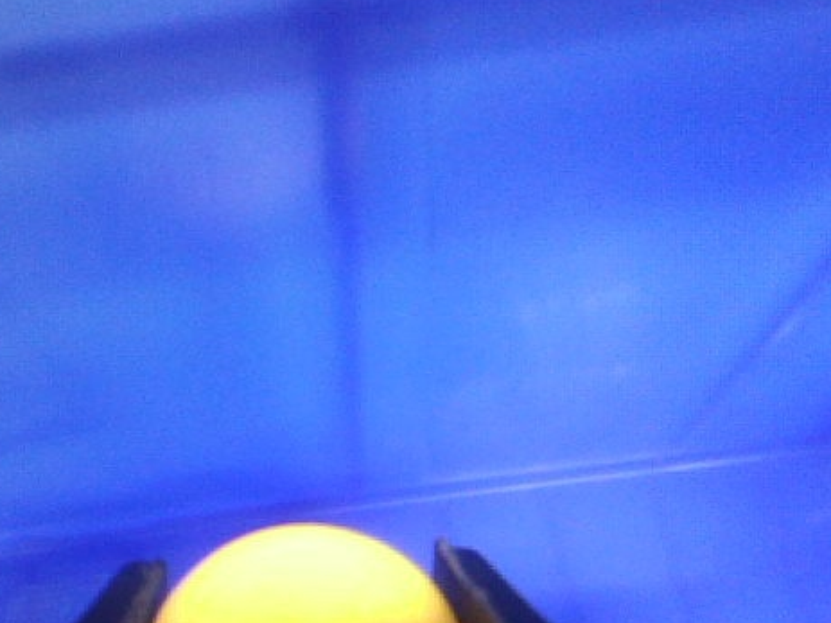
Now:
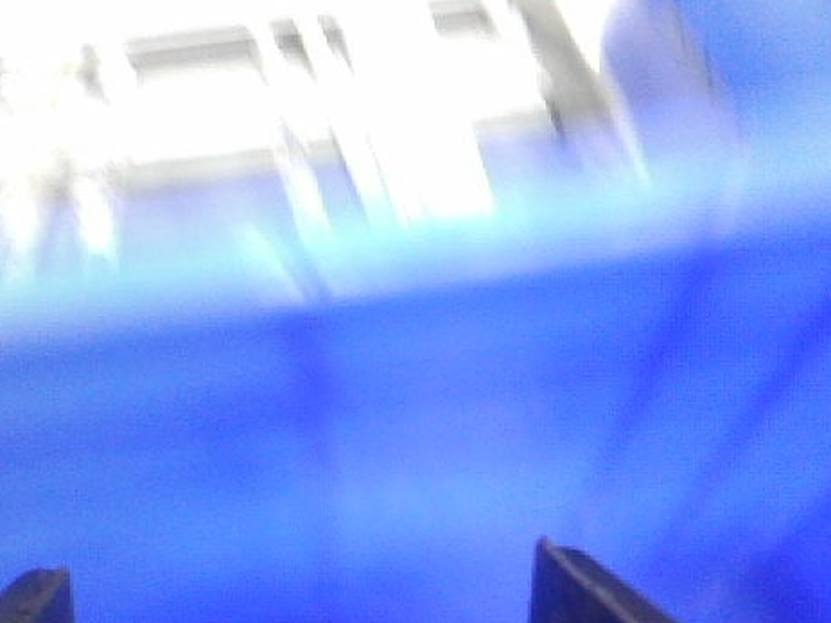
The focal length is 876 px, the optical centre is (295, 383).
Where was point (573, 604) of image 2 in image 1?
on the gripper
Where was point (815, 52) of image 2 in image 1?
out of view
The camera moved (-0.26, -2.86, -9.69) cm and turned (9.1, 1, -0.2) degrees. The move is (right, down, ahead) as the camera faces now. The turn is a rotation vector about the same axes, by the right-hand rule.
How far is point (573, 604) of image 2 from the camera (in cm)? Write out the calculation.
In image 1: it moves with the camera, so can't triangulate
Depth by eye ≈ 10.1 cm
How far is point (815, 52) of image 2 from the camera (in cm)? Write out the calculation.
In image 1: out of view, so can't triangulate
Depth by eye ≈ 28.6 cm
